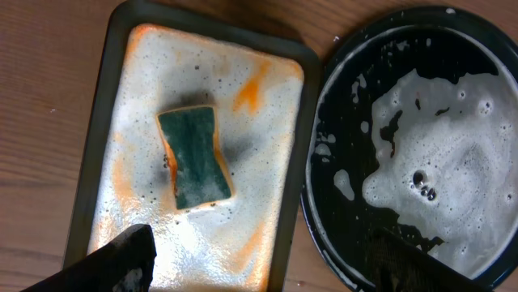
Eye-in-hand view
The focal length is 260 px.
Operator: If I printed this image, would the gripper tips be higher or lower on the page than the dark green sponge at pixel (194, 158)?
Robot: lower
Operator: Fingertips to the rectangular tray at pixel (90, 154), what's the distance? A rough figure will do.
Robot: 8 inches
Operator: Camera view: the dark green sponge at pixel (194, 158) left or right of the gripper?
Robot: left
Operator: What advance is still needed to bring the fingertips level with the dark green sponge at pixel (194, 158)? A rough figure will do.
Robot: 5 inches
